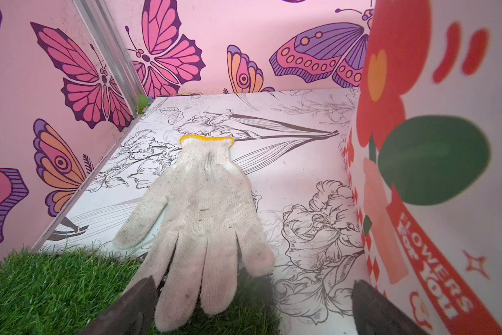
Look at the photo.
Relative to my gripper, is the white glove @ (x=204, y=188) on the left or the right?

For alignment with the white glove, the direction of travel is left.

remaining TCP advance to the white glove?

Along where the gripper points, the separation between its tips and the white glove is 14.3 centimetres.

